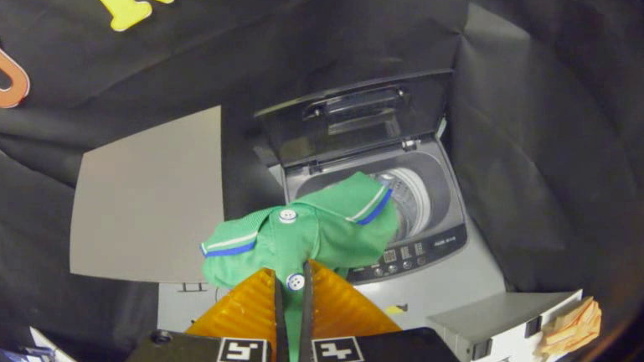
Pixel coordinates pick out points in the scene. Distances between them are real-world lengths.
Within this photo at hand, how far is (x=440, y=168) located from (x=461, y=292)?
0.826m

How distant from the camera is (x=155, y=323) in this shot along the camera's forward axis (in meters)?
1.020

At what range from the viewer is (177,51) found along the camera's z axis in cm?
57.8

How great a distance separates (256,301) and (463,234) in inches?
21.40

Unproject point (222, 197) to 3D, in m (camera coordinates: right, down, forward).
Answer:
(-0.136, 0.027, 0.359)

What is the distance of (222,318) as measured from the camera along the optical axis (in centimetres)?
8.9

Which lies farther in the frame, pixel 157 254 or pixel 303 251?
pixel 157 254

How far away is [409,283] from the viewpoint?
1068 millimetres

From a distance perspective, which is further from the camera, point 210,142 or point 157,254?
point 210,142

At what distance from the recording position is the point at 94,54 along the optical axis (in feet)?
1.464

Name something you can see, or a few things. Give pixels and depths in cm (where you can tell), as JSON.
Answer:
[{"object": "toy grey top-loading washing machine", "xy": [435, 272], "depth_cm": 107.9}, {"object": "grey board", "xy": [146, 196], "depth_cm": 37.1}, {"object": "small green shirt", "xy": [306, 235], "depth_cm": 15.4}, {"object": "pale drum", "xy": [414, 196], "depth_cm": 59.6}, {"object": "orange folded cloth", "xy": [574, 327]}]

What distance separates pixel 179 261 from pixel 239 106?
2.456ft

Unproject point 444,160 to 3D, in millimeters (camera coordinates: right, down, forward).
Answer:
(281, -50, 585)

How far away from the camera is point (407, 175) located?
2.008 feet

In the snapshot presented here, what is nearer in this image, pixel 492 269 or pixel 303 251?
pixel 303 251

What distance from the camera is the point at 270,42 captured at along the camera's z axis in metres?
0.670

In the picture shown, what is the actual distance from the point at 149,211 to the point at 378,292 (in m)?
0.990

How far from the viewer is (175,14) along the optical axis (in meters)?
0.457
